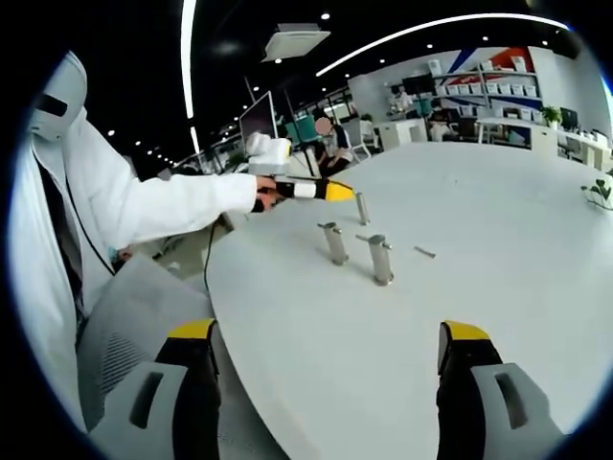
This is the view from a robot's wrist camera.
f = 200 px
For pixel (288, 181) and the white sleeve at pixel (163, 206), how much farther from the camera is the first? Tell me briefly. 97 mm farther.
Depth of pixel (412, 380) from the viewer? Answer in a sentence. I'd estimate 131 mm.
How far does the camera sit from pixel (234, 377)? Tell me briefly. Roughly 198 mm.
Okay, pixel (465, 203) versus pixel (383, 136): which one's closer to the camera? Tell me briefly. Closer: pixel (465, 203)
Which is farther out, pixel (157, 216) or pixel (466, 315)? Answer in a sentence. That would be pixel (157, 216).
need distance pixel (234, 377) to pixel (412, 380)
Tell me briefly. 208 mm or so.
